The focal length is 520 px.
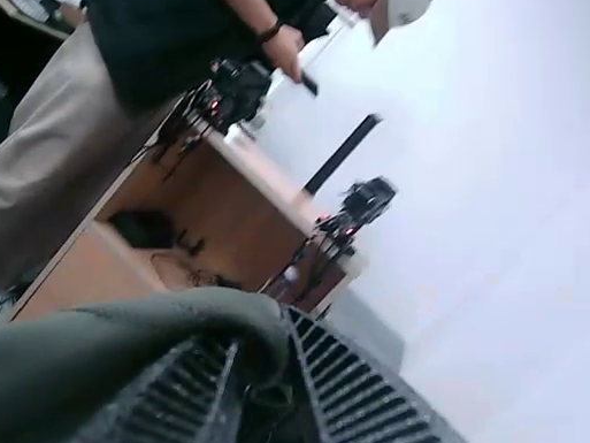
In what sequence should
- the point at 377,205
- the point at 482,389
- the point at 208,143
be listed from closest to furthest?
the point at 377,205 < the point at 208,143 < the point at 482,389

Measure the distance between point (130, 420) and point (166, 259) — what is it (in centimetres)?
109.8

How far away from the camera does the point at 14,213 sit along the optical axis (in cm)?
114.1

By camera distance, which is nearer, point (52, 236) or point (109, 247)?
point (109, 247)

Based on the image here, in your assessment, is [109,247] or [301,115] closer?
[109,247]

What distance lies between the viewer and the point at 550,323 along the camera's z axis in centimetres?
152.2

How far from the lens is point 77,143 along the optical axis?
1.071 m

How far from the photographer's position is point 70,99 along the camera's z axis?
3.402 feet

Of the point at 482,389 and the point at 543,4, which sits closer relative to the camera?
the point at 482,389

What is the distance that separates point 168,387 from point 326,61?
6.337 feet

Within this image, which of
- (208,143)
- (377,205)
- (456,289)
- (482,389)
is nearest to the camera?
(377,205)

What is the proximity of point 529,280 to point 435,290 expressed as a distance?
30.2cm

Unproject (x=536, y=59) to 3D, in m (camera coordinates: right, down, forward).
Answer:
(0.822, -0.552, 1.764)

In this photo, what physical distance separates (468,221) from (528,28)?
69.1cm

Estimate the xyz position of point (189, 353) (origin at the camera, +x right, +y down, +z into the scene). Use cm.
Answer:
(-2.1, 2.7, 10.7)

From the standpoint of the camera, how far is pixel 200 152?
45.18 inches

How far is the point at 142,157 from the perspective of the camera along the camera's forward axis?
106.4 centimetres

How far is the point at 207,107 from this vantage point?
3.485ft

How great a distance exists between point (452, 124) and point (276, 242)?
3.082ft

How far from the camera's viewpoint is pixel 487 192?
5.813 feet

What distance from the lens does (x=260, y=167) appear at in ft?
3.644

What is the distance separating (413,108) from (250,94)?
92.0cm

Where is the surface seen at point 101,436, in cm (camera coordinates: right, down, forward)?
(-3.1, 3.4, 8.4)
